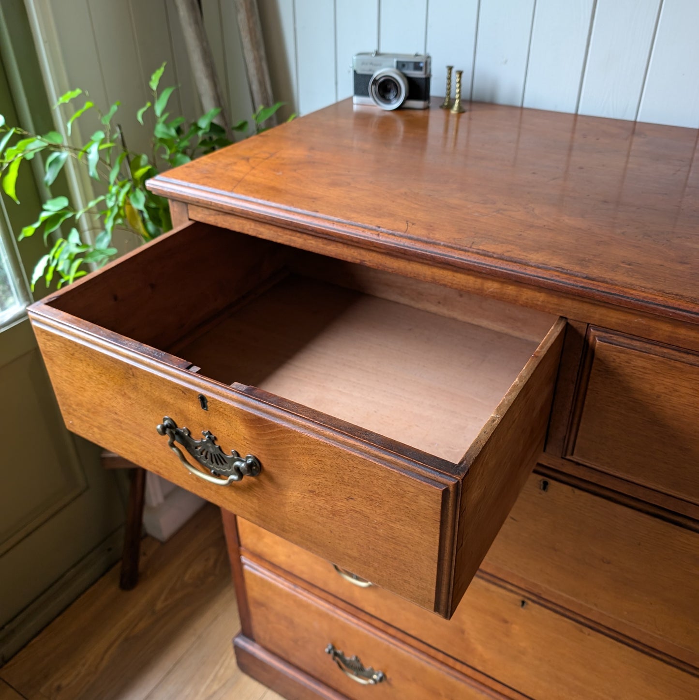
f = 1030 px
1. Would a 0.2 m slot accommodate the vintage camera seen at (392, 80) widthwise?
yes
2. Before I go further, how long is the brass candlestick seen at (457, 96)? Answer in m. Just the number.
0.06
3. Estimate the distance that separates the vintage camera seen at (392, 80) and the wooden chair leg seen at (133, 530). Answer in m. Just the number.
0.81
